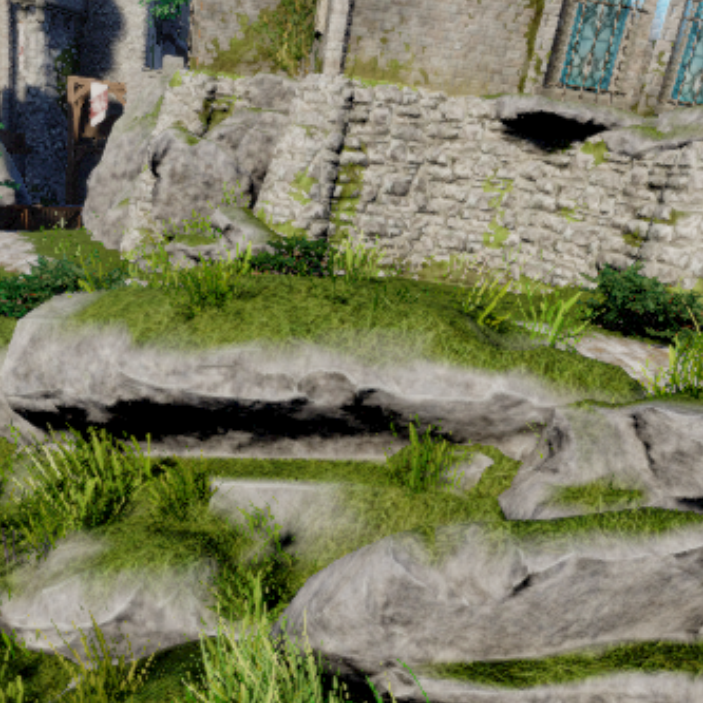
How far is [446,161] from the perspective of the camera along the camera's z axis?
678 inches

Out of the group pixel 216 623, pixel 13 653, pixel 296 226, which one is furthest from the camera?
pixel 296 226

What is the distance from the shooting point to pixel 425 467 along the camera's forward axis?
6782 mm

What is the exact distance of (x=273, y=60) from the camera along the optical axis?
1909 cm

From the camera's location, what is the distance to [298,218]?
1601cm

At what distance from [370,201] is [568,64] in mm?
6030

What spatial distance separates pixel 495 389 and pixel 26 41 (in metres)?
49.6

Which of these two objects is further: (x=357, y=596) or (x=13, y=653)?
(x=13, y=653)

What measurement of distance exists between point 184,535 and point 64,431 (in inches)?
134

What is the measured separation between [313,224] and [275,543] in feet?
35.1

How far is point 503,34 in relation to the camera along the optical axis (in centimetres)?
1745

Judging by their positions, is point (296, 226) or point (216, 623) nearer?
point (216, 623)

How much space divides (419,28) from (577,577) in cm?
1574

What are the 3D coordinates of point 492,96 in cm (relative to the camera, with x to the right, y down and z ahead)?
(326, -604, 1740)

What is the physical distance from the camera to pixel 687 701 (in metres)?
3.92

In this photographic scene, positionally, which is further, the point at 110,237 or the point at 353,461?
the point at 110,237

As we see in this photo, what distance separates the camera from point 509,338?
793 cm

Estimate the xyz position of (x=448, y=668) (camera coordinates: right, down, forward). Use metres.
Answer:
(0.59, 1.99, 4.19)

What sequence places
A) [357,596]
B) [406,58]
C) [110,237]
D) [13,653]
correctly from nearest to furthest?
1. [357,596]
2. [13,653]
3. [406,58]
4. [110,237]

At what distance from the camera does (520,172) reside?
16.9 metres

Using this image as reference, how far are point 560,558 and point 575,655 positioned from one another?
778 millimetres

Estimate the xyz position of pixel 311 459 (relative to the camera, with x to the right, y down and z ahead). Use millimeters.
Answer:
(-465, 1204, 7391)

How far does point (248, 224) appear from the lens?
1562 cm
